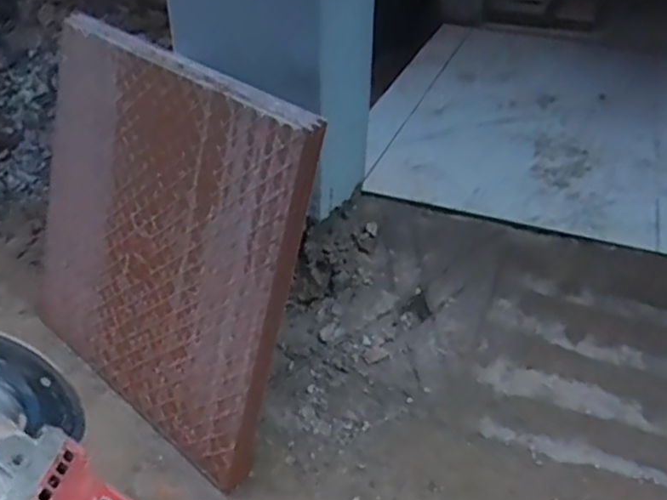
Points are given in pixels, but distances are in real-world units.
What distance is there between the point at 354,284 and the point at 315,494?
32.3 centimetres

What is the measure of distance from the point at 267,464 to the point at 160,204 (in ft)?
1.243

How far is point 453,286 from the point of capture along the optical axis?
106.7 centimetres

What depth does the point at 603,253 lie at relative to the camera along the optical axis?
1.087 metres

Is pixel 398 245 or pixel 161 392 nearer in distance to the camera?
pixel 161 392

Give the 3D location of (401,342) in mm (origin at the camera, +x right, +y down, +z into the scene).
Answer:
(102, 139, 1019)

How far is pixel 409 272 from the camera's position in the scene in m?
1.081

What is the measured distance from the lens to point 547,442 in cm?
91.1

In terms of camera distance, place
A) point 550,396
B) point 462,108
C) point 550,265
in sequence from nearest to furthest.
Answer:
point 550,396, point 550,265, point 462,108

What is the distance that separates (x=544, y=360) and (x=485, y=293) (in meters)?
0.134

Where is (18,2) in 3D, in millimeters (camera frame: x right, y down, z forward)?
(-808, -634, 1733)

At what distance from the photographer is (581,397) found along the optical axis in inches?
37.10

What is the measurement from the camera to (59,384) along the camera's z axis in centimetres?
35.2

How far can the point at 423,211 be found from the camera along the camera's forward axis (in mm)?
1168

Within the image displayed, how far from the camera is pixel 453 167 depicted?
1.276 metres

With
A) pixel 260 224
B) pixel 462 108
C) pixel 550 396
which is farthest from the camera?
pixel 462 108

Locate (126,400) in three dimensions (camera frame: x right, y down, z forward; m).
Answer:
(-0.311, 0.225, 1.019)

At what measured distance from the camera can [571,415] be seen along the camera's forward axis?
932 millimetres

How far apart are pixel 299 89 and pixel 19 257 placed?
2.546 feet

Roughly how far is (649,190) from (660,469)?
0.562 metres

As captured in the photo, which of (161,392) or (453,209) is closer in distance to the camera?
(161,392)

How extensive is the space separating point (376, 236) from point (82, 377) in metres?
0.519

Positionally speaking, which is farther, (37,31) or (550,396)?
(37,31)
